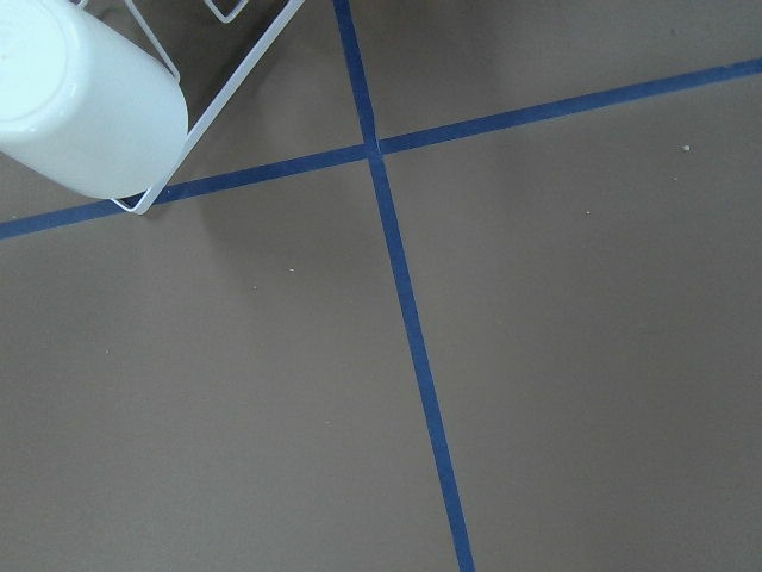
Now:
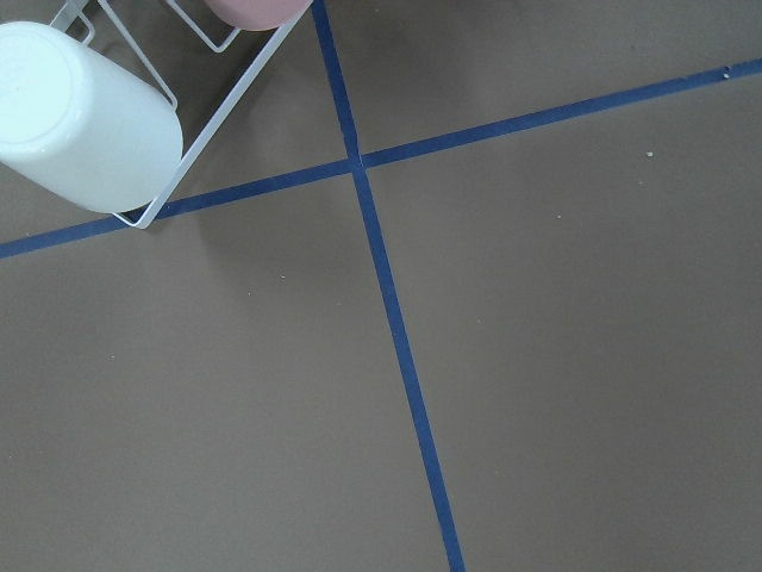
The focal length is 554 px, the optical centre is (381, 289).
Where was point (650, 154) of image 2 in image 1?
[687, 147]
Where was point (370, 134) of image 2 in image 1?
[389, 117]
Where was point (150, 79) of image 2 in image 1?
[151, 49]
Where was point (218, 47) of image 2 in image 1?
[226, 16]
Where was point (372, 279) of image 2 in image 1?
[386, 274]
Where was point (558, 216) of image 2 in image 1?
[587, 211]
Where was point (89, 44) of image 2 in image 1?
[86, 8]
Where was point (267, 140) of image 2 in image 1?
[277, 120]
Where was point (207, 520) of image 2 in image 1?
[206, 525]
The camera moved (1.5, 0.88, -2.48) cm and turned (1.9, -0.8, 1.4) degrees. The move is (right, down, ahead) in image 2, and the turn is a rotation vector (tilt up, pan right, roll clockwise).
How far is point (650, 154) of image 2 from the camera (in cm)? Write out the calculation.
Match in image 1: (687, 147)
Lens distortion: small
Corrected for the turn = (687, 147) rotated by (-1.9, 0.8, -1.4) degrees = (691, 158)
Disparity in x = 691 − 650 = 41 px
Pixels from centre = 691 − 381 = 310 px
Depth = (focal length × move right − pixels from centre × move ahead) ÷ disparity = (554 × 1.5 − 310 × (-2.48)) ÷ 41 = (831 − (-768.8)) ÷ 41 = 1599.8 ÷ 41 = 39.0 cm
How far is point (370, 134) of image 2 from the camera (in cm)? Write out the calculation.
Match in image 1: (389, 117)
Lens distortion: small
Corrected for the turn = (389, 117) rotated by (-1.9, 0.8, -1.4) degrees = (393, 137)
Disparity in x = 393 − 370 = 23 px
Pixels from centre = 393 − 381 = 12 px
Depth = (focal length × move right − pixels from centre × move ahead) ÷ disparity = (554 × 1.5 − 12 × (-2.48)) ÷ 23 = (831 − (-29.76)) ÷ 23 = 860.76 ÷ 23 = 37.4 cm
